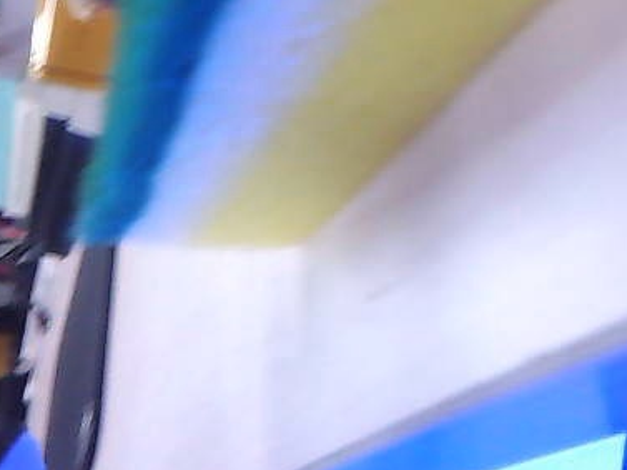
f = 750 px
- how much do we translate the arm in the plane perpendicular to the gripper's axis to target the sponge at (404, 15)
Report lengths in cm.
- 1.0 centimeters to the right; 5.7 centimeters up.
